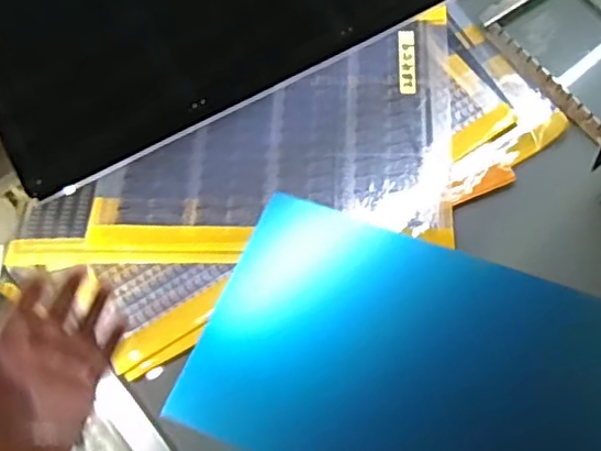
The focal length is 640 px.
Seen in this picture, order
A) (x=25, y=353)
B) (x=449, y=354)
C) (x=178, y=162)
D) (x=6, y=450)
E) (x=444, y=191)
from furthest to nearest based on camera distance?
(x=178, y=162) → (x=444, y=191) → (x=449, y=354) → (x=25, y=353) → (x=6, y=450)

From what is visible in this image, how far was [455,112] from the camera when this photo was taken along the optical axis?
81.9 cm

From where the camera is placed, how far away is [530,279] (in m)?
0.62

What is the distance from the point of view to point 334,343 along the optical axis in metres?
0.67

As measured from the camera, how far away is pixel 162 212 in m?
0.82

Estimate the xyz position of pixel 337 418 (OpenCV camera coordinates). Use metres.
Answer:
(0.041, 0.203, 0.659)

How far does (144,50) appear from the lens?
0.52 meters

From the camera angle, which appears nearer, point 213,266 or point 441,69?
point 213,266

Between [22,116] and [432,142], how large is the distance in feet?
1.55

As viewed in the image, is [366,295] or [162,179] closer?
[366,295]

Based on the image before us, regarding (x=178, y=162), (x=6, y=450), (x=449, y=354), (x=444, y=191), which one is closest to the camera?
(x=6, y=450)

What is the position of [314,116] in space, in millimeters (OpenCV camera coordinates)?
(24, -139, 844)

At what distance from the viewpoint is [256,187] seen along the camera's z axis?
80.8 centimetres

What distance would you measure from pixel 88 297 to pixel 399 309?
1.014 ft

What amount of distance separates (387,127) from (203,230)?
0.26m

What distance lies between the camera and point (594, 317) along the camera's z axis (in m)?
0.59

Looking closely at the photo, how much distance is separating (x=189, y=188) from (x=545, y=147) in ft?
1.48

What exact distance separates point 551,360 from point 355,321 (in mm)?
206

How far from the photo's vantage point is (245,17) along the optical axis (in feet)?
1.73

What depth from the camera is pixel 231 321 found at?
674mm

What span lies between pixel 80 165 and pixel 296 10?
201mm

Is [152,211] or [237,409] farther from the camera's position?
[152,211]

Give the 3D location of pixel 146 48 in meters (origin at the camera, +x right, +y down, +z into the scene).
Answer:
(-0.112, -0.132, 0.520)
